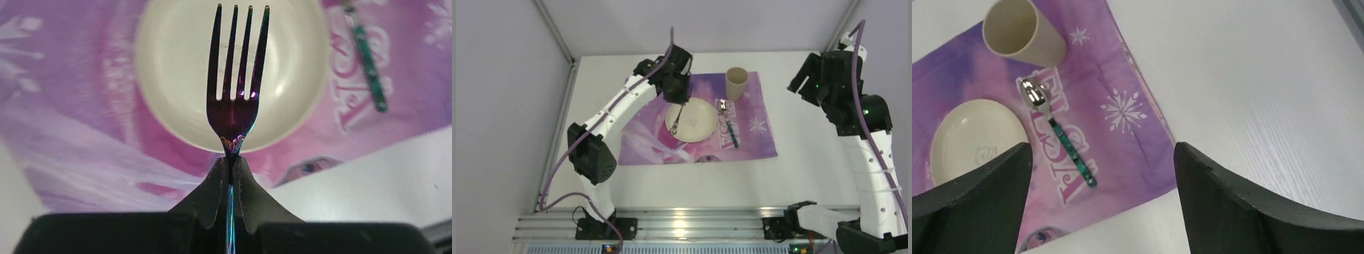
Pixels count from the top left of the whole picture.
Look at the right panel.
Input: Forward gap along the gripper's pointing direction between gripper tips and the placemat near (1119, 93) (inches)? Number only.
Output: 10.0
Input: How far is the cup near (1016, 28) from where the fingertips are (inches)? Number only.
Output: 15.3
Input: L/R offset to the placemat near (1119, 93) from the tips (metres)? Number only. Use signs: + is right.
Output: 0.019
